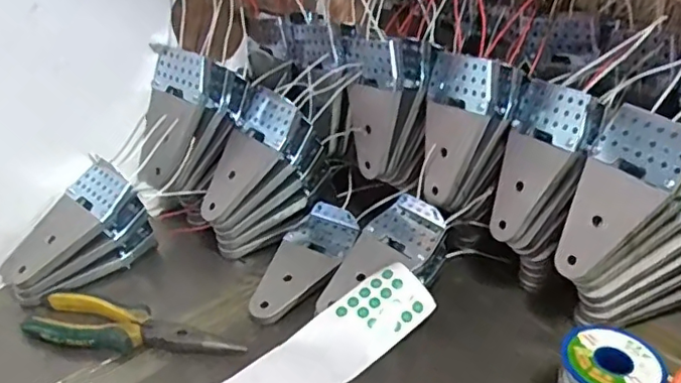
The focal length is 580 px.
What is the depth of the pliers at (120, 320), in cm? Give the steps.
Opposite edges: (24, 320), (246, 347)
Actual size across the line of sight ≈ 19.3 cm
Size in pixels = √((246 − 24)² + (347 − 320)²) = 224 px
Distance = focal length × actual size / size in pixels = 580 × 19.3 / 224 = 50.0 cm
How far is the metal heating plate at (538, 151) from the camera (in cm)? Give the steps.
Opposite edges: (565, 86), (506, 243)
Actual size across the line of sight ≈ 14.2 cm
Size in pixels = √((565 − 506)² + (243 − 86)²) = 168 px
Distance = focal length × actual size / size in pixels = 580 × 14.2 / 168 = 49.0 cm
